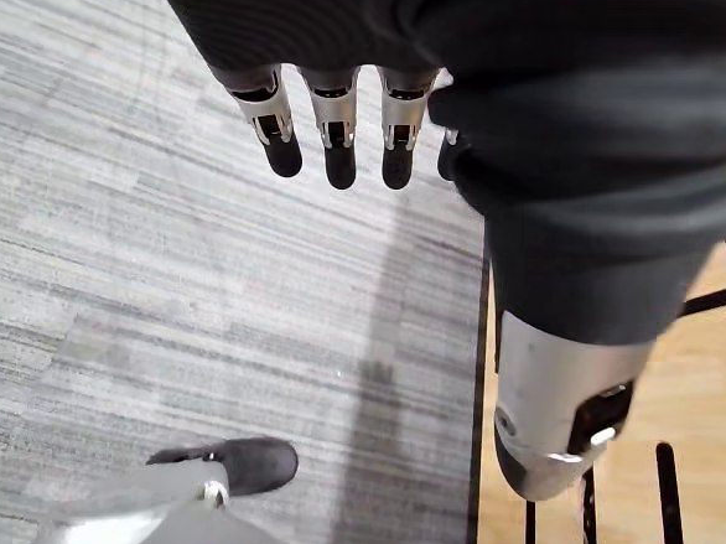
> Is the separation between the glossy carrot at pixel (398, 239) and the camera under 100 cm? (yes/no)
no glossy carrot in this image
